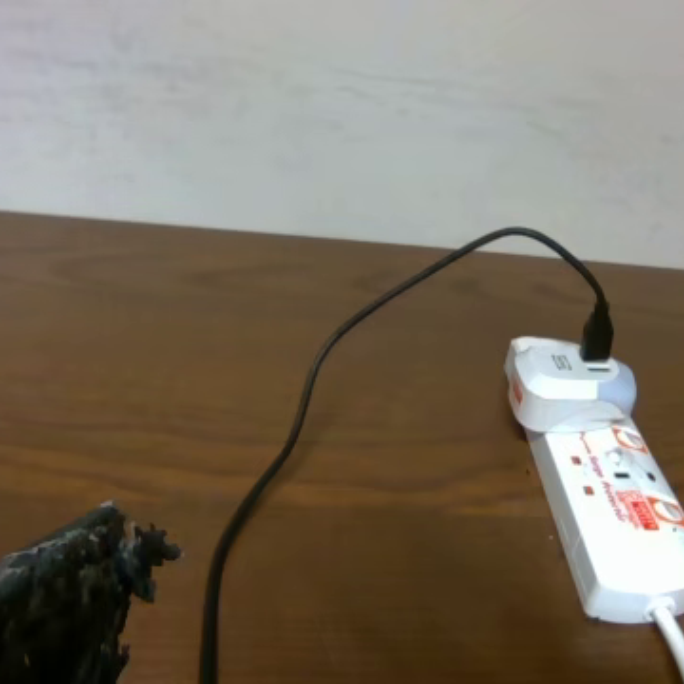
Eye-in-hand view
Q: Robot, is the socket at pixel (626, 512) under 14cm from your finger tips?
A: nope
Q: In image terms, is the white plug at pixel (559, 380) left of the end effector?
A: nope
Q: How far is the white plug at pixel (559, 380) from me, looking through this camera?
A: approximately 34.7cm
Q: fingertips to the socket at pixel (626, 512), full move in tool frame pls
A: 9.6cm right; 13.2cm down; 17.0cm forward
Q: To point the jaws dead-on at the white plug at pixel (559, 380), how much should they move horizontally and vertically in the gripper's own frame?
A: 7.1cm right; 9.4cm down
